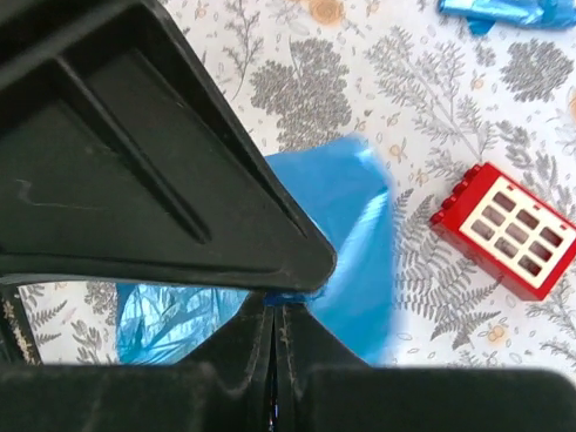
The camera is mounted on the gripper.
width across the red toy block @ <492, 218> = 68 mm.
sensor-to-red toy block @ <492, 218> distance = 354 mm.
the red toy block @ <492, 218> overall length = 102 mm.
